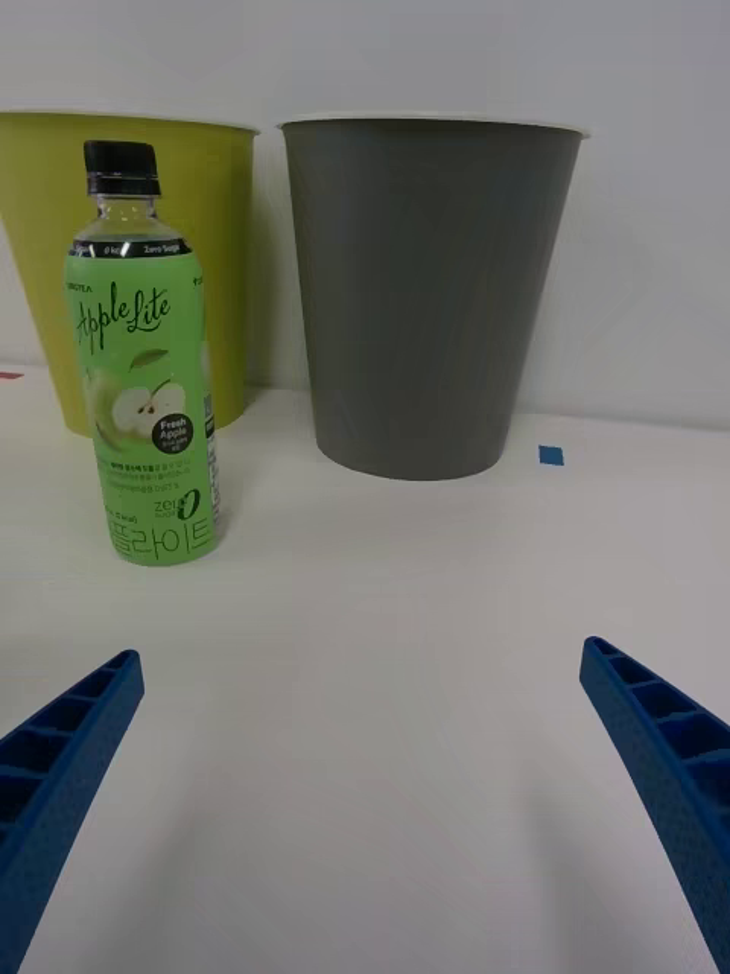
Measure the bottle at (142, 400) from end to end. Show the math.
Actual size ≈ 20.3 cm
Endpoints: (122, 142), (156, 564)
Size in pixels = √((156 - 122)² + (564 - 142)²) = 423 px
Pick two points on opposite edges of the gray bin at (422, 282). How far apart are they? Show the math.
Actual size ≈ 22.6 cm
Endpoints: (433, 119), (433, 478)
Size in pixels = 478 - 119 = 359 px
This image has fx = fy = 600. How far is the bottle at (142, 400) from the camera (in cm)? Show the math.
Depth = focal length · actual size / size in pixels = 600 · 20.3 / 423 = 28.8 cm
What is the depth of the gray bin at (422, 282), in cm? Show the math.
Depth = focal length · actual size / size in pixels = 600 · 22.6 / 359 = 37.8 cm
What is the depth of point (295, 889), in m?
0.183
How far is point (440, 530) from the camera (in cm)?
37.9
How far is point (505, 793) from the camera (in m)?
0.216
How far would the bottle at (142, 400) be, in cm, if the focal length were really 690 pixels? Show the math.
Depth = focal length · actual size / size in pixels = 690 · 20.3 / 423 = 33.1 cm
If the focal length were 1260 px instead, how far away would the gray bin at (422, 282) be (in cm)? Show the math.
Depth = focal length · actual size / size in pixels = 1260 · 22.6 / 359 = 79.3 cm
